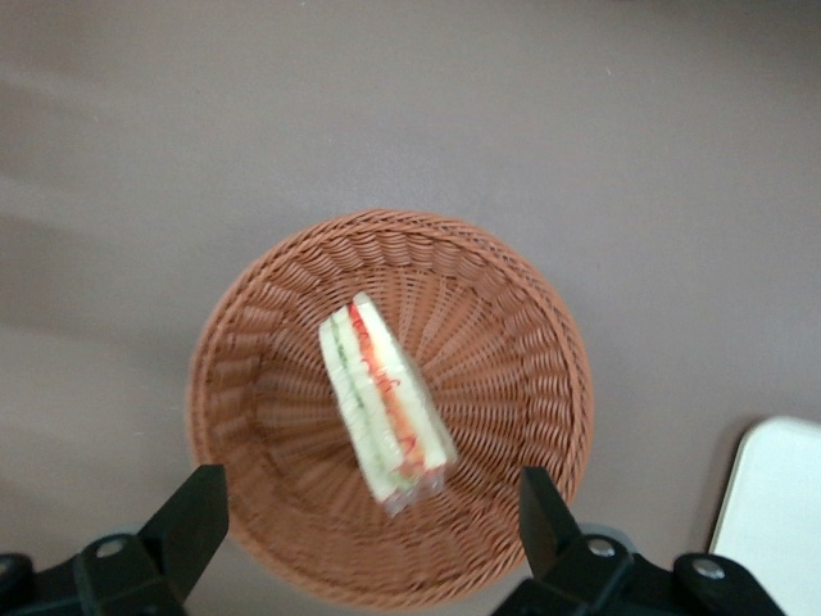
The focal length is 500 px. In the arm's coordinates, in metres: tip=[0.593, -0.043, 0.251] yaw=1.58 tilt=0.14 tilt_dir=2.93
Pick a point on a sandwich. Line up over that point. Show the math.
Sandwich: at (382, 404)
Going straight down, the gripper lands at: (386, 391)
Offset right in the image ≈ -0.002 m
Offset up in the image ≈ -0.008 m
Image right, in the arm's axes = (cos(yaw), sin(yaw)) = (cos(1.58), sin(1.58)) = (-0.009, 1.000)
Image up, in the arm's axes = (-sin(yaw), cos(yaw)) = (-1.000, -0.009)
Move = offset right × image right + offset up × image up = -0.002 × (-0.009, 1.000) + (-0.008) × (-1.000, -0.009) = (0.008, -0.002) m
Target = tip + move = (0.593, -0.043) + (0.008, -0.002) = (0.601, -0.045) m
Distance to move = √(0.008² + (-0.002)²) = 0.008 m
Lined up before moving (within 0.02 m)? 0.008 < 0.02, so yes
